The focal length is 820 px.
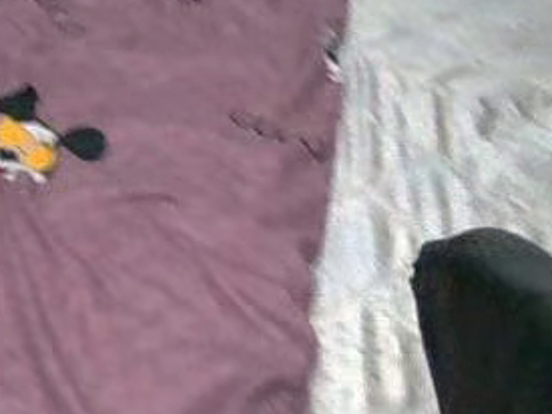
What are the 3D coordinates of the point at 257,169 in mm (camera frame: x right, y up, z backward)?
(-17, 31, -689)

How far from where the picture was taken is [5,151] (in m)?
0.683

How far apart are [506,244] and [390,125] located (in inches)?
28.31

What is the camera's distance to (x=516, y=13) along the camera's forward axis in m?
1.027

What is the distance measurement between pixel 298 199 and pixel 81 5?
0.377 m

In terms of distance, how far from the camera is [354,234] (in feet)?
2.221

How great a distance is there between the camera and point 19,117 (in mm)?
720

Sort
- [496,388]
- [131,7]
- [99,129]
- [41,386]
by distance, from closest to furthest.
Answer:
[496,388] < [41,386] < [99,129] < [131,7]

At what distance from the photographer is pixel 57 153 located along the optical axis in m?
0.680

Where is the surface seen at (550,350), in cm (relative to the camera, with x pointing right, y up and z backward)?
(2.4, -1.3, -7.8)

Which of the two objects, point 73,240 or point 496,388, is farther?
point 73,240

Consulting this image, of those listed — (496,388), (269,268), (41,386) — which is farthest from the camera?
(269,268)

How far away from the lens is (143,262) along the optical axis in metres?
0.582

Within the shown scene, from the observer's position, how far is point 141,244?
23.51 inches

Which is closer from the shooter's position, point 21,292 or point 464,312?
point 464,312

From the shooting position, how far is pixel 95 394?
483mm

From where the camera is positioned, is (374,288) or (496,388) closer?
(496,388)

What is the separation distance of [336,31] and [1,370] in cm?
55.4

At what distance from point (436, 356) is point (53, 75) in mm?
727

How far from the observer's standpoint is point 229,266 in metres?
0.585

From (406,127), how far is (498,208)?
0.424ft

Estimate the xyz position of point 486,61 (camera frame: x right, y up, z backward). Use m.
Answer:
(0.220, 0.155, -0.927)

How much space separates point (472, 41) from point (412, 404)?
533 millimetres
